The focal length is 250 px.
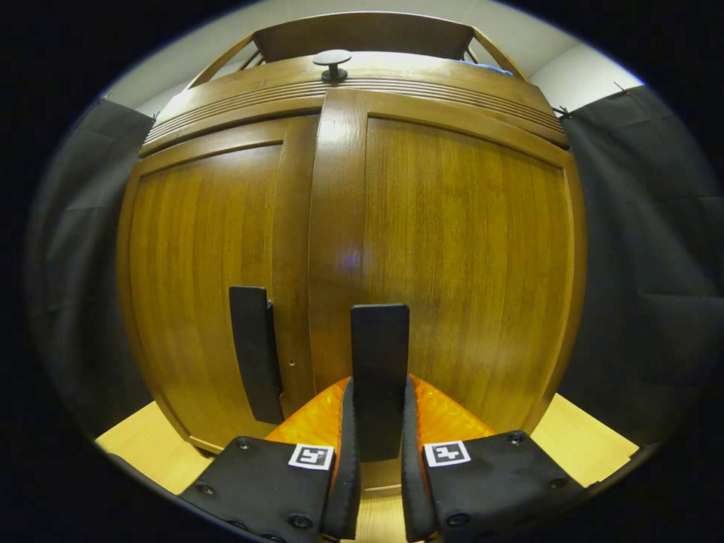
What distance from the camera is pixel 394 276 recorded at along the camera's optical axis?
16.8 cm

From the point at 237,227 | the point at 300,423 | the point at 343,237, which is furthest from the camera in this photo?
the point at 237,227

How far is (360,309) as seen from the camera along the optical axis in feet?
0.416

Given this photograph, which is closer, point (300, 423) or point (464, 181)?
point (300, 423)

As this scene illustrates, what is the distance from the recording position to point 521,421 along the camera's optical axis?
0.638ft

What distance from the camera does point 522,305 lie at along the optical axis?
17.8cm

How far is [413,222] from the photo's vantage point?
0.540ft

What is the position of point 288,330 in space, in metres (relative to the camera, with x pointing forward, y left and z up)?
(0.207, 0.068, -0.061)

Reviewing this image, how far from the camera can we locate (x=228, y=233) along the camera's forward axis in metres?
0.200

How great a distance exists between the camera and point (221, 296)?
8.06 inches

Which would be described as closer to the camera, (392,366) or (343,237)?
(392,366)

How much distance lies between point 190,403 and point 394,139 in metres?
0.416

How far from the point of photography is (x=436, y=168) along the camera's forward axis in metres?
0.161

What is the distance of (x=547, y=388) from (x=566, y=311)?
110 mm

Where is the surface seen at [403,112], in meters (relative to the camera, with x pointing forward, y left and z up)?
(0.152, -0.031, 0.145)

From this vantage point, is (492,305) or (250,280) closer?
(492,305)

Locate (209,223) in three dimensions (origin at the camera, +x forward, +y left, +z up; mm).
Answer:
(199, 150, 54)

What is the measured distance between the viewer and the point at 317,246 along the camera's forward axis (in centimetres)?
16.0

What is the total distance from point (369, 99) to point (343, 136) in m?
0.052

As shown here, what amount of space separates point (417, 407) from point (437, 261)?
0.113 metres

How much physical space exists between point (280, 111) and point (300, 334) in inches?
10.01

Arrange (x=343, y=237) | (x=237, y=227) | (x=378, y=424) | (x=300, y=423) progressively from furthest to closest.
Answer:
(x=237, y=227) > (x=343, y=237) > (x=378, y=424) > (x=300, y=423)

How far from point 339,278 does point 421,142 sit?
0.133 m
